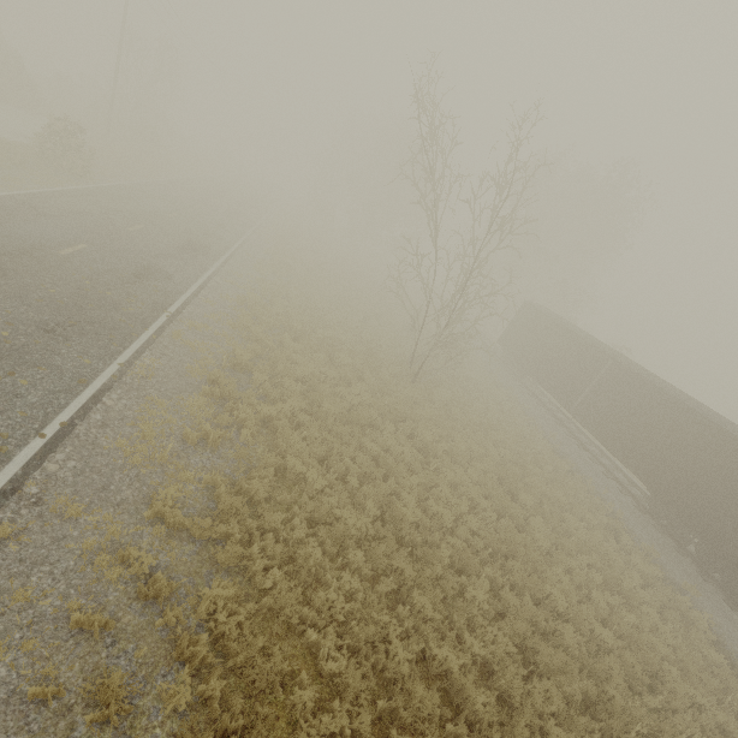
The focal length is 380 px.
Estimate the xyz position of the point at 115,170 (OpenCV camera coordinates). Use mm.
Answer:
(-16685, -13152, 25520)

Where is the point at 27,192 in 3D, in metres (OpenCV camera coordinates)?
(-13.55, -6.99, 15.40)

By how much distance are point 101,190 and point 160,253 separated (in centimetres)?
740

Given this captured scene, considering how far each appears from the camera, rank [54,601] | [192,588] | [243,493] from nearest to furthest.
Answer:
[54,601] < [192,588] < [243,493]

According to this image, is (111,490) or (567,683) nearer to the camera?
(111,490)

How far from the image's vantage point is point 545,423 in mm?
21566

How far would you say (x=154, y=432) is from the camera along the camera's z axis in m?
8.25

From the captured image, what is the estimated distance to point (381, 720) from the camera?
5.99 meters

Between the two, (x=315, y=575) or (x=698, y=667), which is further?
(x=698, y=667)

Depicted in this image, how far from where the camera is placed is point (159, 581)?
5.74 m

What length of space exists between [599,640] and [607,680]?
51.3 inches

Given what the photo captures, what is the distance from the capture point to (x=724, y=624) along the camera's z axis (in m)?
12.2

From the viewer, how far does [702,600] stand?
12846 mm

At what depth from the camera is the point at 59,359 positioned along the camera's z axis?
860cm

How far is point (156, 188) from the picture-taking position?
25.7 m

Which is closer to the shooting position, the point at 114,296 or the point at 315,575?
the point at 315,575

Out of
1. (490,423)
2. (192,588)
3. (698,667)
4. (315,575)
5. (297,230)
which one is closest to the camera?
(192,588)

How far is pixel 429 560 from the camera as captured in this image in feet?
28.5

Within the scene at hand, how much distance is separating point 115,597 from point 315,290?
1986 cm

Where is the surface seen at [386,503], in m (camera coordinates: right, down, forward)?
(0.46, 3.48, 10.05)
